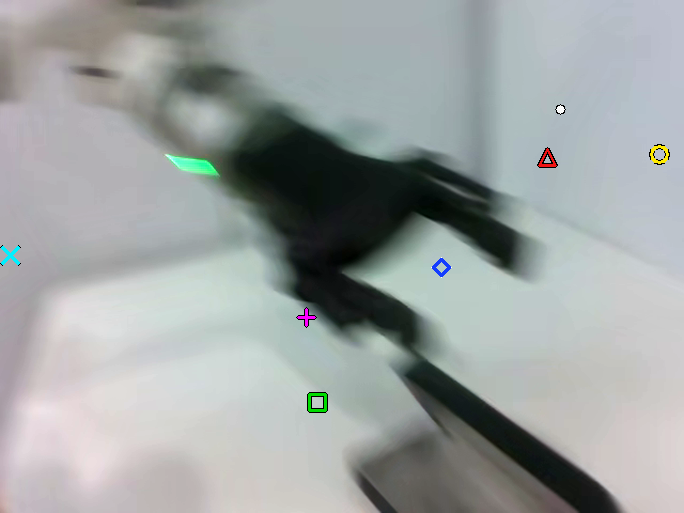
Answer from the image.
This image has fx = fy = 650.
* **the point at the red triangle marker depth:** 774 mm.
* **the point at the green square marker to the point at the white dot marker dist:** 454 mm.
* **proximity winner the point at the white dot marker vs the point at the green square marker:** The point at the green square marker.
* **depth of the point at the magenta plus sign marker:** 596 mm.
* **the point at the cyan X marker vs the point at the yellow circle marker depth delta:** 129 mm.
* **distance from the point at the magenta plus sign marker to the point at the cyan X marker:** 397 mm.
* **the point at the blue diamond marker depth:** 654 mm.
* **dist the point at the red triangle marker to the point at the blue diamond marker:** 227 mm.
